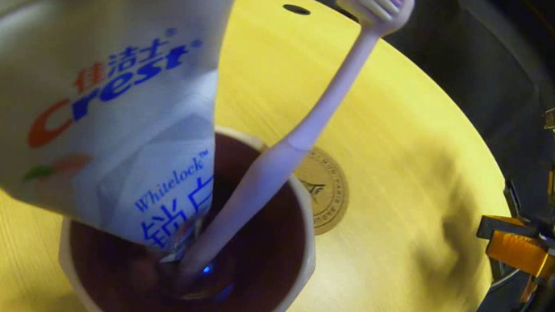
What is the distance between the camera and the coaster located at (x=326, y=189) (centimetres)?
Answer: 24.3 cm from the camera.
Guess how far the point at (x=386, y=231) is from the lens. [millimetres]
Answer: The depth is 243 mm.
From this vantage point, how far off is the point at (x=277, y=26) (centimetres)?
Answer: Close to 37.7 cm.
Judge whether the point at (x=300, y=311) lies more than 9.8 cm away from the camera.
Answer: yes
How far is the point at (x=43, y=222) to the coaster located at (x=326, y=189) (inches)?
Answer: Straight line: 10.1 in.
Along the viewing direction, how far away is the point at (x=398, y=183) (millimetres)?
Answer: Maybe 281 mm.
